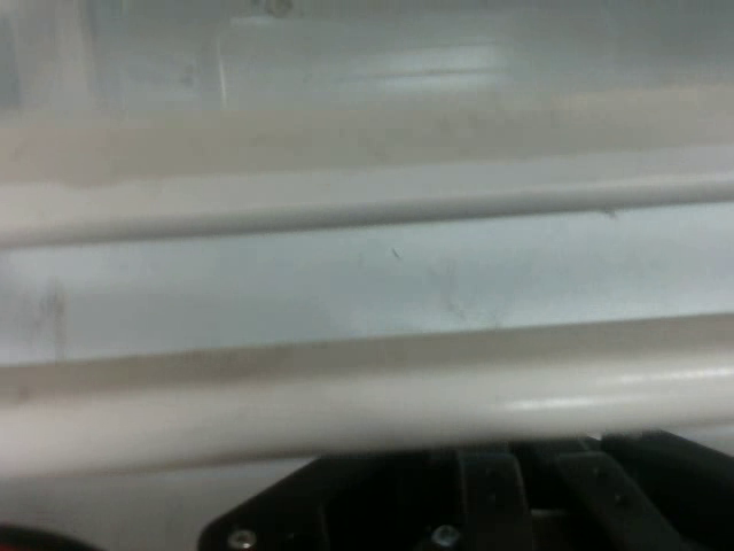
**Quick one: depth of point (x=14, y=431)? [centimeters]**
13.8

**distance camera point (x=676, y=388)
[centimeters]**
14.2

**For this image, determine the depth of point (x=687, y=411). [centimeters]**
14.2

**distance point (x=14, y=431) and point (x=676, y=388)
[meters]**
0.132

